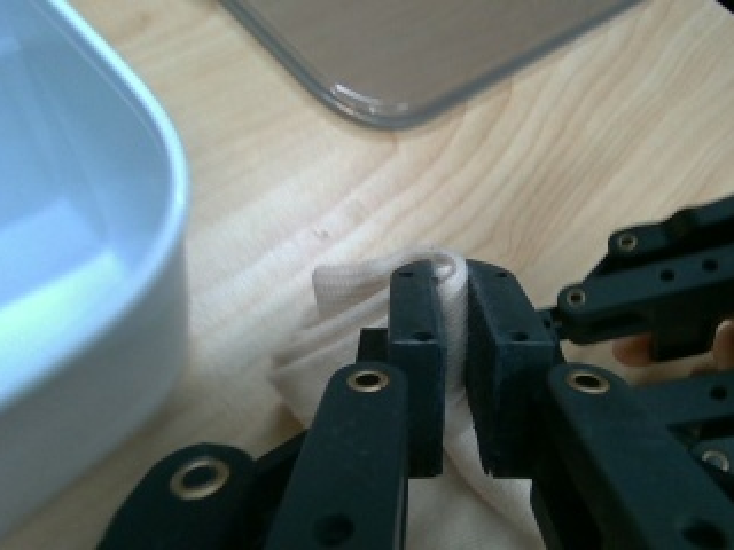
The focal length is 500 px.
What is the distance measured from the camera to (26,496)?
107 millimetres

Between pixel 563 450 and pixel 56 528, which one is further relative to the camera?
pixel 56 528

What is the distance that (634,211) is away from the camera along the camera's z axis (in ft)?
0.739

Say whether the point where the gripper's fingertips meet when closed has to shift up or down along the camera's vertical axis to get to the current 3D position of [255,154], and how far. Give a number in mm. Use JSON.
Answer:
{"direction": "up", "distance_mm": 52}

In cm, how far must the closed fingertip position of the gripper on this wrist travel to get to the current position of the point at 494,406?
4.0

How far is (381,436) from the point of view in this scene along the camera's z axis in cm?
6.0

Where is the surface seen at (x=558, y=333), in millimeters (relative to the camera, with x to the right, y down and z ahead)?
(54, 16, 137)

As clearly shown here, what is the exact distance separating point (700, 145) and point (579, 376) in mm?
265

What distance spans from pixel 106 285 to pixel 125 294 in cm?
8.9

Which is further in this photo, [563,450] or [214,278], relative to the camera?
[214,278]

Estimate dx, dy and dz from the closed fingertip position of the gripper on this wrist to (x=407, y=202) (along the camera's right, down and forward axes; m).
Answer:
(-0.001, -0.036, 0.082)

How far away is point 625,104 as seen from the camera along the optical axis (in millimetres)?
264

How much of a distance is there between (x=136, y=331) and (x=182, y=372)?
6.8 centimetres

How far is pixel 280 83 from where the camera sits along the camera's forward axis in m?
0.208

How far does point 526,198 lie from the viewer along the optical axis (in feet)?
0.695

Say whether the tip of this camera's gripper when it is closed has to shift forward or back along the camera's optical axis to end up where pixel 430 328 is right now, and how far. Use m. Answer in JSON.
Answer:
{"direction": "back", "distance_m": 0.032}

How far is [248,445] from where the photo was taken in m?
0.141

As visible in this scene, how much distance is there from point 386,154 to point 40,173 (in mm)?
118

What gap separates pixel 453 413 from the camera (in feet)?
0.325

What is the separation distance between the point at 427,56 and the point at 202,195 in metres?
0.132

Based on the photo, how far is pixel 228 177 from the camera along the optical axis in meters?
0.180

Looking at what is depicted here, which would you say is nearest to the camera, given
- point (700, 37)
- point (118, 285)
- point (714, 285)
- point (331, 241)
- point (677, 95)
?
point (714, 285)

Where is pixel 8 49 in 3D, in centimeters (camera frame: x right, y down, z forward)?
(-7.8, -5.0, 11.4)

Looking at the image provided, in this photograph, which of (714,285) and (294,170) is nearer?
(714,285)

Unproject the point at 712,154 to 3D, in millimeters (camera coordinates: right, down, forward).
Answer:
(192, -67, 263)

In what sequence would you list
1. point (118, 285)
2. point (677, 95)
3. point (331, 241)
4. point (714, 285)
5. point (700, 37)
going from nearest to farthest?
point (714, 285)
point (118, 285)
point (331, 241)
point (677, 95)
point (700, 37)

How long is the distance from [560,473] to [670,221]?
0.316 feet
